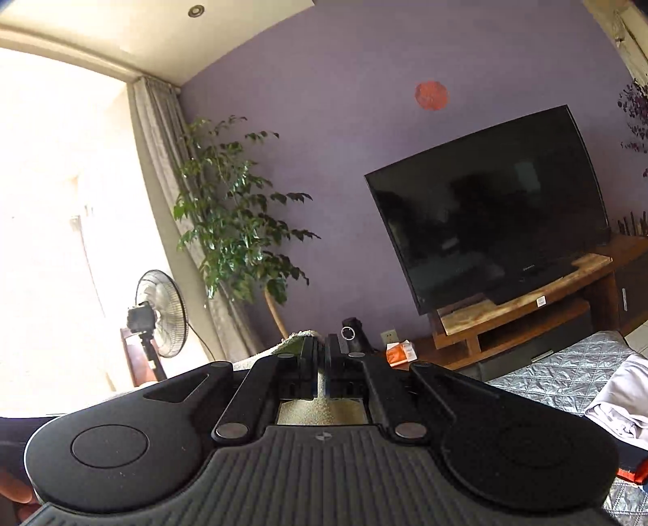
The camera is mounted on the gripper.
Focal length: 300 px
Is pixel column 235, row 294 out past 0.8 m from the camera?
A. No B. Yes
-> B
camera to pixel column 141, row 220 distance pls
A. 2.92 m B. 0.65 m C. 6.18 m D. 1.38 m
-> D
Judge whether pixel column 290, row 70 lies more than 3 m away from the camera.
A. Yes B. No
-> B
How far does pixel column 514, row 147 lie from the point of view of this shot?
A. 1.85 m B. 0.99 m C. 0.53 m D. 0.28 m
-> B
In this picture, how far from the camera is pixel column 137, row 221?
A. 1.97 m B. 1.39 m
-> B
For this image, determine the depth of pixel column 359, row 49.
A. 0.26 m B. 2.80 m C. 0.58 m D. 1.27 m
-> D
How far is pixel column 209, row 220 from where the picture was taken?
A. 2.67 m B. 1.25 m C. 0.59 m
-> B
